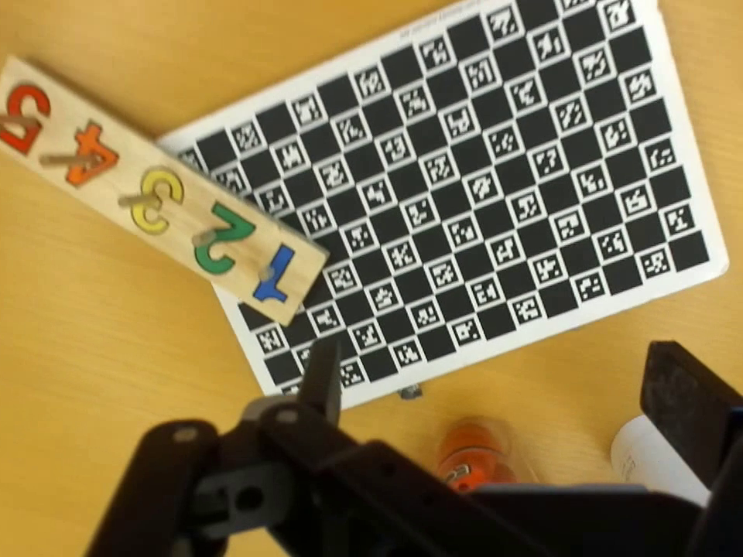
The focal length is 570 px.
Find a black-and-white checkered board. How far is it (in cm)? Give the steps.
Position in the image: (475, 153)
Edges: (394, 33), (507, 350)
Size in pixels = sqrt((507 - 394)**2 + (350 - 33)**2) = 337 px
True size ~ 20.0 cm
Distance from the camera = focal length * true size / size in pixels = 570 * 20.0 / 337 = 33.8 cm
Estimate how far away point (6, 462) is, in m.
0.42
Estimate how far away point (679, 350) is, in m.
0.15
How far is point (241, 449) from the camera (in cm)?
11.2
